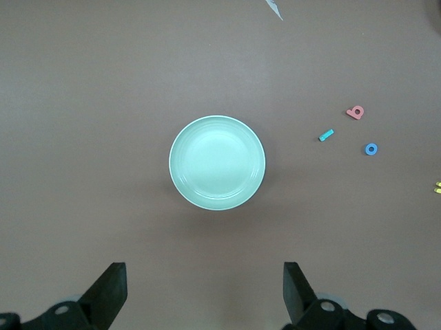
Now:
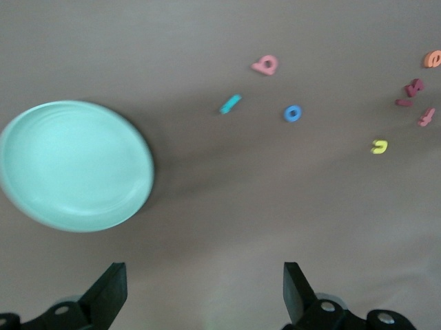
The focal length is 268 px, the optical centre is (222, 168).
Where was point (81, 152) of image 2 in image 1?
[218, 152]
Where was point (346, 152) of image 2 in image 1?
[411, 187]
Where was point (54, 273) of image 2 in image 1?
[169, 240]
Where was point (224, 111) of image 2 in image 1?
[321, 139]
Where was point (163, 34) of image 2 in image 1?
[290, 83]
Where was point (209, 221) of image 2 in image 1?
[293, 223]
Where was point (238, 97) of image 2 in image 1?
[332, 131]
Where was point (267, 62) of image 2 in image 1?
[356, 110]
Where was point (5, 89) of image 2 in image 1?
[186, 104]
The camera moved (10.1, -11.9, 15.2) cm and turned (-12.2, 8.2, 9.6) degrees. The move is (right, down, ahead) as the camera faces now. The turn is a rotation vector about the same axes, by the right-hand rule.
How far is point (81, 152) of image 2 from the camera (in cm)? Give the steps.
In image 1: (218, 152)
Lens distortion: small
With the camera's turn undone = (218, 152) rotated by (12.2, -8.2, -9.6) degrees = (171, 97)
Parallax in x = 171 − 81 = 90 px
Pixels from centre = 171 − 222 = -51 px
Depth = (focal length × move right − pixels from centre × move ahead) / parallax = (268 × 10.1 − (-51) × 15.2) / 90 = (2706.8 − (-775.2)) / 90 = 3482 / 90 = 38.7 cm
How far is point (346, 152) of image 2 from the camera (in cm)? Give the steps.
In image 1: (411, 187)
Lens distortion: small
With the camera's turn undone = (411, 187) rotated by (12.2, -8.2, -9.6) degrees = (357, 104)
Parallax in y = 104 − 152 = -48 px
Pixels from centre = 104 − 168 = -64 px
Depth = (focal length × move down − pixels from centre × move ahead) / parallax = (268 × (-11.9) − (-64) × 15.2) / (-48) = (-3189.2 − (-972.8)) / (-48) = -2216.4 / (-48) = 46.2 cm
